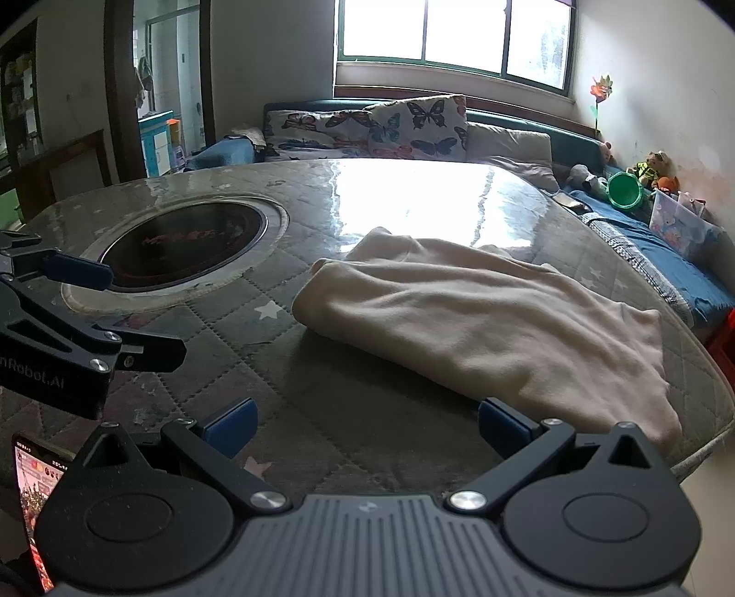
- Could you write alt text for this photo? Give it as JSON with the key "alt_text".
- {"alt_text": "A black gripper faces a cream cloth lying on a grey quilted table cover, with a sofa and a bright window behind."}
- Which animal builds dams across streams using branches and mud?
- The beaver
- Work out how far the surface at (182, 96) is from the camera's viewpoint. Give it in meters. Roughly is fine. Format: JSON
- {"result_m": 3.2}
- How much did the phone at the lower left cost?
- I can't tell the phone's price from a photo.
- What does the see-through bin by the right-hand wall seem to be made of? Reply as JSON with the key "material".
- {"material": "clear plastic"}
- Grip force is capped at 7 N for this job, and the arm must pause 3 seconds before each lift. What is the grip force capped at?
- 7 N
- depth of the spot at (483, 317)
Give it in meters. Roughly is fine. Format: JSON
- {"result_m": 0.2}
